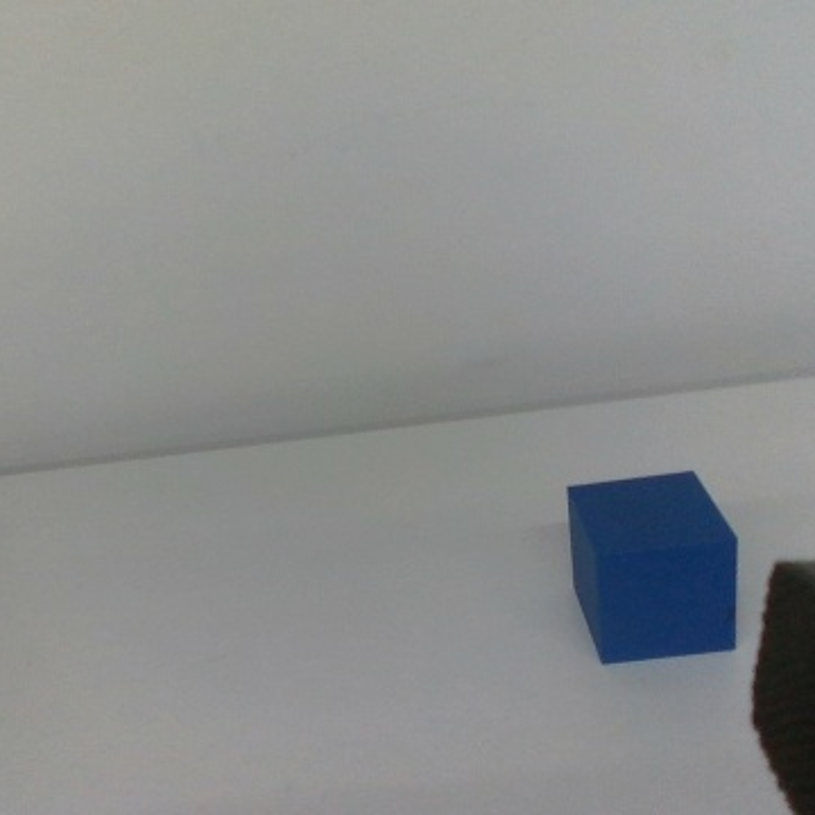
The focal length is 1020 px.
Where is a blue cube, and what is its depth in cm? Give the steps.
Pixel: (653, 564)
Edges: (645, 478), (667, 656)
Size in pixels = √((667 − 645)² + (656 − 478)²) = 179 px
Physical size ≈ 6.7 cm
Distance from the camera = focal length × physical size / size in pixels = 1020 × 6.7 / 179 = 38.2 cm
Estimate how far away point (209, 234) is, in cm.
59.6
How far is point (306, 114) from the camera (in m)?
0.566
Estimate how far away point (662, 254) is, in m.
0.598
